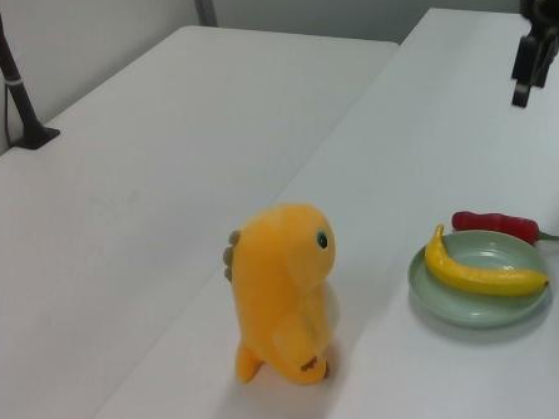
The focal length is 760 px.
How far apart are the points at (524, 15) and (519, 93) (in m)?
0.104
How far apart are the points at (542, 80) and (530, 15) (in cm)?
13.9
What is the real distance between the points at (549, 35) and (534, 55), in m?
0.061
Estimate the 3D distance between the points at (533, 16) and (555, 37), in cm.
6.1
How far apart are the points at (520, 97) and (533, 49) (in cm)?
7.5
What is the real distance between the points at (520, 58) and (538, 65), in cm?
3.7
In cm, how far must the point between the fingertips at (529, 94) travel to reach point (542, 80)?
4.4
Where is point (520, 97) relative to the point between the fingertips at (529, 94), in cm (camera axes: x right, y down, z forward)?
-2.2, 1.2, -5.4
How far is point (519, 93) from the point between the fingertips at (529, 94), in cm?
6.1
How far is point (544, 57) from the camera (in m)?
1.042
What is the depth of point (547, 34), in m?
1.032
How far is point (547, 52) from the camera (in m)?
1.043
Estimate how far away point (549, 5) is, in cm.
100.5
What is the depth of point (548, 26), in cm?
101.9
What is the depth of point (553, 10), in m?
1.007
